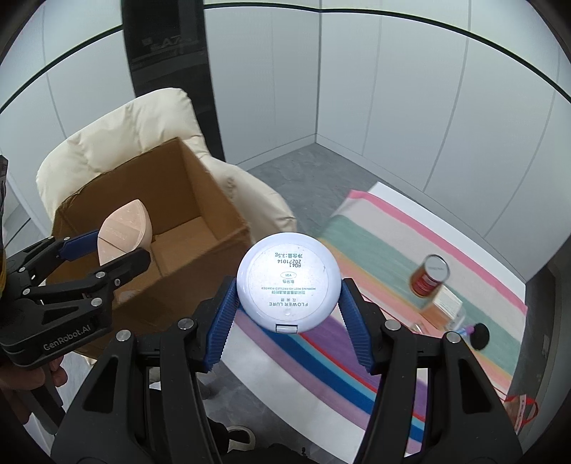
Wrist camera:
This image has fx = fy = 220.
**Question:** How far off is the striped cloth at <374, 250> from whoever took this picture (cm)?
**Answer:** 40.4cm

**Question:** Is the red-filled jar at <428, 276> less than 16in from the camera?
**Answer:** yep

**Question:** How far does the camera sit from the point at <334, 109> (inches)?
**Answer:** 51.8in

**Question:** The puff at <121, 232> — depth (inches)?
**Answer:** 5.7in

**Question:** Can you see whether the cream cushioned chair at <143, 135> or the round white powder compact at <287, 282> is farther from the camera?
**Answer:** the cream cushioned chair

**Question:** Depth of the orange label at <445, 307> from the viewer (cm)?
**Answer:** 26.3cm

